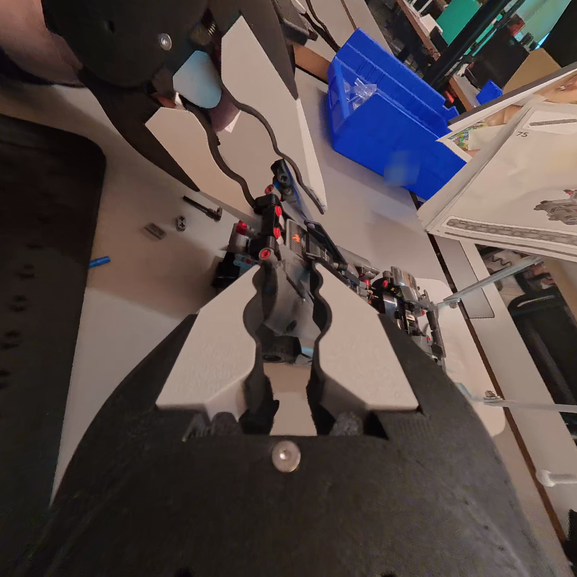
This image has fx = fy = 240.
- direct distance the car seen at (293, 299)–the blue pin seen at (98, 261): 16.0 cm
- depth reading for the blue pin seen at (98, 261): 18.7 cm
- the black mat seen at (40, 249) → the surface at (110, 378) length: 9.7 cm
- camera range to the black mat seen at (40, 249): 16.1 cm
